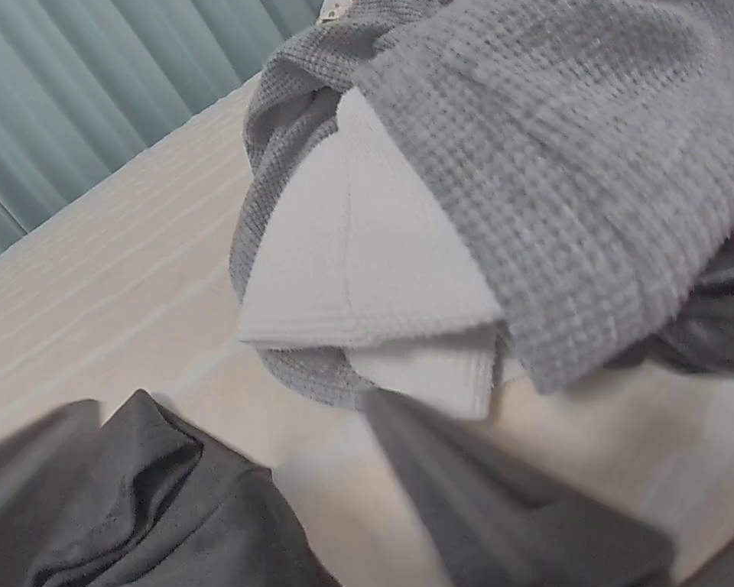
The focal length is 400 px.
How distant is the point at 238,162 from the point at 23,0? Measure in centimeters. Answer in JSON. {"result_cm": 117.6}
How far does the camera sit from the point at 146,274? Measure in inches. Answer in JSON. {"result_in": 10.9}
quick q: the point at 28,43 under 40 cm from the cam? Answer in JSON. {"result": false}
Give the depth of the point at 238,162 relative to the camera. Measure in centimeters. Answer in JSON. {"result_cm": 37.7}
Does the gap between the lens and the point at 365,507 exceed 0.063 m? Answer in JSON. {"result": true}
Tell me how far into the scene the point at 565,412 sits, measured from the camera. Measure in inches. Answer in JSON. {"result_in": 4.4}
